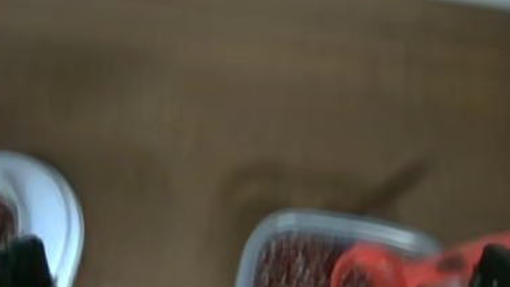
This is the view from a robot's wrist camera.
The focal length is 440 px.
<question>For alignment with the container at (349, 230), is a left correction of the hand required?</question>
<answer>Nope</answer>
<question>Looking at this frame, should the TCP go left to align with the orange scoop at (398, 275)?</question>
<answer>Nope</answer>
<question>Distance from the jaw tips to the container at (349, 230) along the approach axis? No need to be exact. Reply in plain English.</question>
<answer>The container at (349, 230): 206 mm.</answer>
<question>What's the approach distance from the fingertips to the orange scoop at (398, 275)? No need to be exact. Reply in plain English.</question>
<answer>Around 188 mm to go.</answer>
<question>How far vertically does the orange scoop at (398, 275) sit from the gripper's forward line, in the gripper's own frame? No need to be exact. Reply in plain English.</question>
<answer>Nudge it 197 mm down.</answer>
